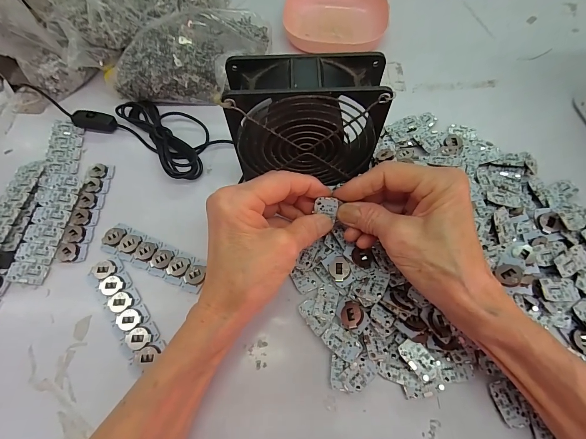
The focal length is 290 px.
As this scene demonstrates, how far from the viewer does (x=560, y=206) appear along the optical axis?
27.2 cm

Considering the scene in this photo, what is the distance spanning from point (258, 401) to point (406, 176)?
197mm

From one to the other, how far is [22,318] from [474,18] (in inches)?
25.10

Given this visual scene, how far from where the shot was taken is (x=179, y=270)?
0.259m

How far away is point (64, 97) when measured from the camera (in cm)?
36.0

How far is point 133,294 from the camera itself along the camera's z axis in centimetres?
25.2

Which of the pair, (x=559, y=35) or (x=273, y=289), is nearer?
(x=273, y=289)

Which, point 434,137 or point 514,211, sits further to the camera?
point 434,137

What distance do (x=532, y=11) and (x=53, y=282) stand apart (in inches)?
26.81

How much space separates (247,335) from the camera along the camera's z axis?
23.9 cm

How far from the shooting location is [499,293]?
0.569 ft

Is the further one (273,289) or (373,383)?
(373,383)

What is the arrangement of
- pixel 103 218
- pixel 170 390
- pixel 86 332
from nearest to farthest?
pixel 170 390, pixel 86 332, pixel 103 218

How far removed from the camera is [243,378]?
22.7 centimetres

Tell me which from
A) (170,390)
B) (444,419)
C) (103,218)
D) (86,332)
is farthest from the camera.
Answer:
(103,218)

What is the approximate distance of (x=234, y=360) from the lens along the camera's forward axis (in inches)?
9.10

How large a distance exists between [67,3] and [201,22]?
14.5cm

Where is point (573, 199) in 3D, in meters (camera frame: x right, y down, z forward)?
(0.273, -0.020, 0.283)

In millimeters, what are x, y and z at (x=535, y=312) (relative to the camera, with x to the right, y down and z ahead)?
(197, 76, 237)

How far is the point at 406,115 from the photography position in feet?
1.090

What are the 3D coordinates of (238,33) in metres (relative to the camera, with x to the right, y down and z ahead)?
(-0.066, -0.225, 0.350)

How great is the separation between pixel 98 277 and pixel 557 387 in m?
0.342

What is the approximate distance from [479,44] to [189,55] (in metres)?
0.379
